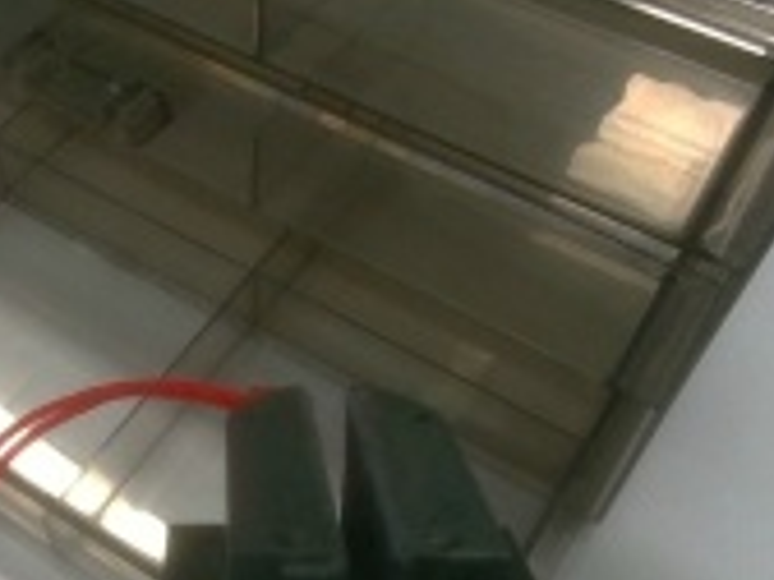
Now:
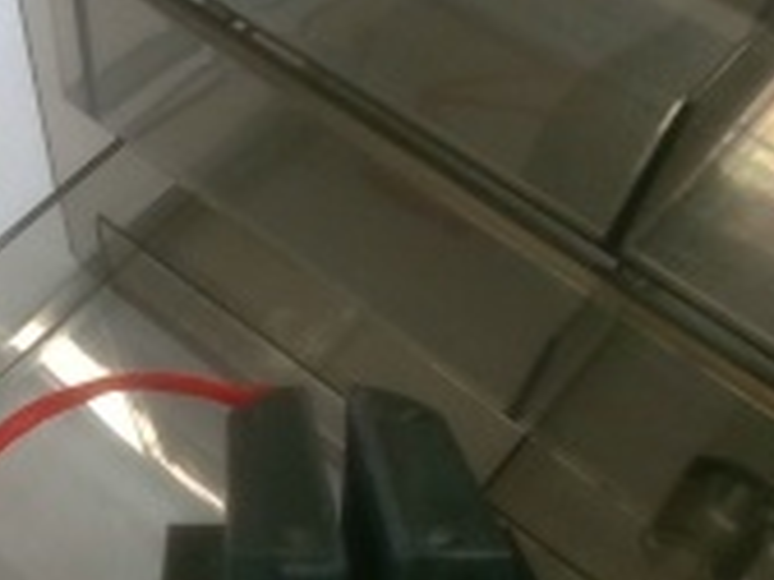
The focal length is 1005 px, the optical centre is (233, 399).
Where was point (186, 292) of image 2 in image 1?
out of view
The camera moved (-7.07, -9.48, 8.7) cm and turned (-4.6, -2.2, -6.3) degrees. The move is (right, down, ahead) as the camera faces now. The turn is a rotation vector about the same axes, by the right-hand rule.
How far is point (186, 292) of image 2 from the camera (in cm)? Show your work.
Same point in image 1: out of view, so can't triangulate
Estimated depth ≈ 16.4 cm
